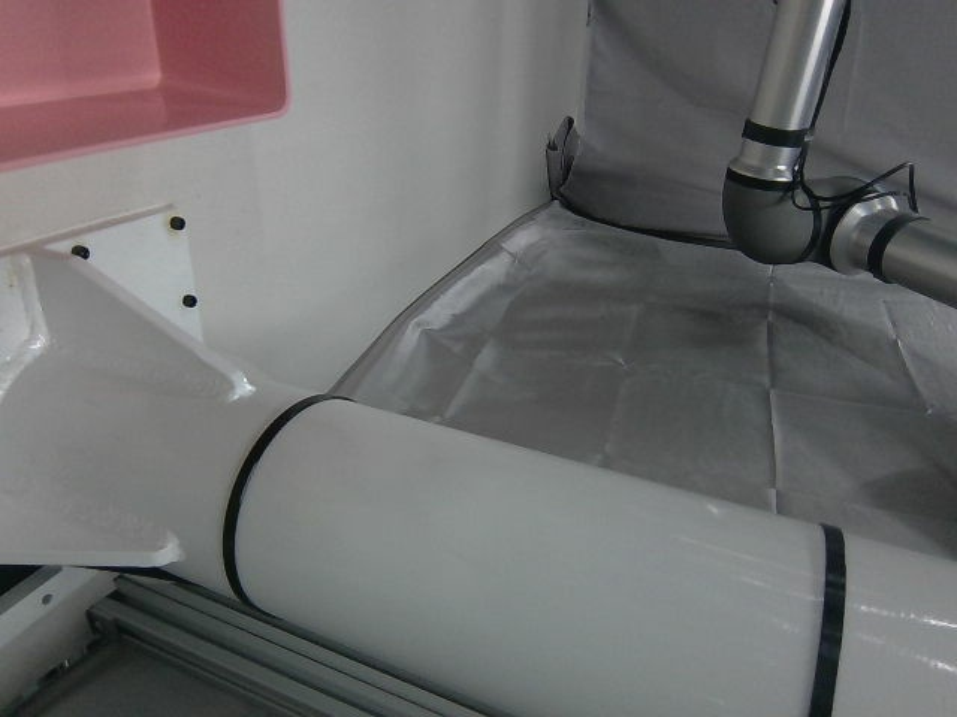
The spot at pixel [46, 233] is 0mm above the tabletop.
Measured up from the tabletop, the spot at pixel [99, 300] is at 65mm.
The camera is 405mm above the tabletop.
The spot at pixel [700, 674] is 419mm above the tabletop.
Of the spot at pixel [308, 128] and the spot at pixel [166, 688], the spot at pixel [166, 688] is higher.
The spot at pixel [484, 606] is 329mm above the tabletop.
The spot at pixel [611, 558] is 375mm above the tabletop.
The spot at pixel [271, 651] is 143mm above the tabletop.
